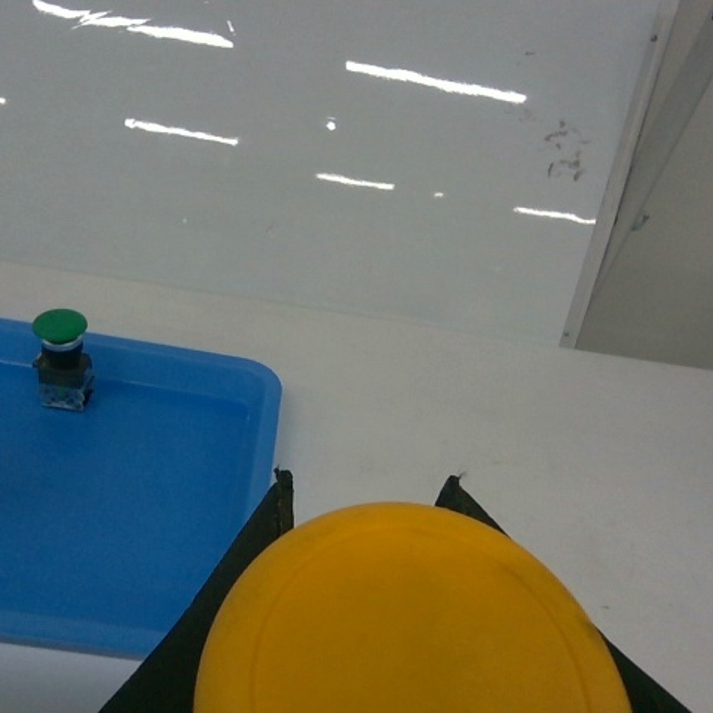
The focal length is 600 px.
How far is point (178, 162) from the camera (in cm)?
61.5
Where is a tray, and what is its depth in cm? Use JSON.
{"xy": [37, 526], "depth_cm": 38.8}
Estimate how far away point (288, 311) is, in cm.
64.7
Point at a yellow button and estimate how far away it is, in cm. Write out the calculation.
Pixel: (397, 608)
Edge pixels: (222, 608), (580, 608)
Size in pixels = 580 - 222 = 358 px
Physical size ≈ 4.0 cm
Distance from the camera = focal length × physical size / size in pixels = 600 × 4.0 / 358 = 6.7 cm
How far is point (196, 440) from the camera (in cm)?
46.9
